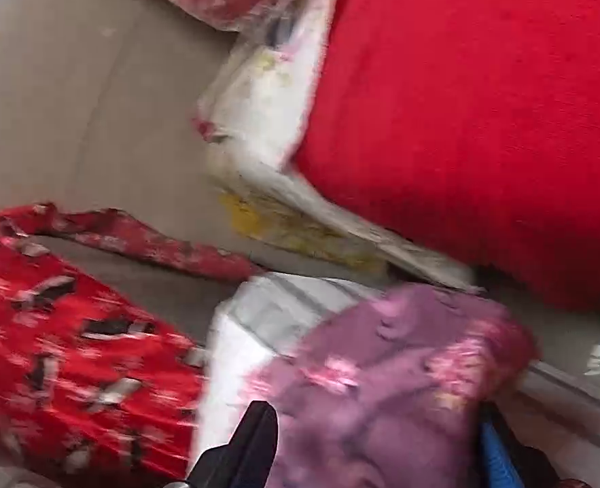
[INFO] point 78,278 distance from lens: 0.280 m.
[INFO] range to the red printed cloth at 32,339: 0.265 m.
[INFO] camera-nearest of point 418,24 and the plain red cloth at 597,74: The plain red cloth at 597,74.
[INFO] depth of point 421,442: 0.090 m.
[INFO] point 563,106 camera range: 0.097 m.
